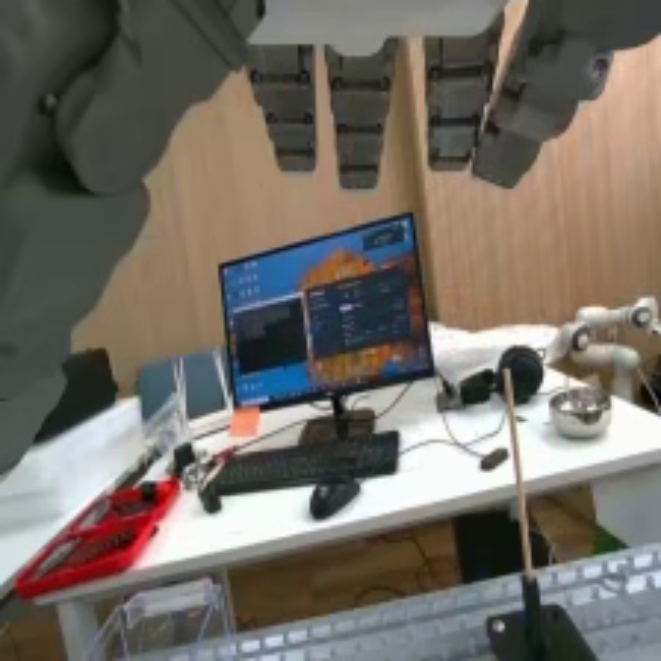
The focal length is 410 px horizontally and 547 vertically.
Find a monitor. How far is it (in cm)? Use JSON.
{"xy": [337, 314], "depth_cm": 105.4}
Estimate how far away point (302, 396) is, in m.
1.065
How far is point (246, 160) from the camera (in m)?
2.740
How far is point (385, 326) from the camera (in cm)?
103.0
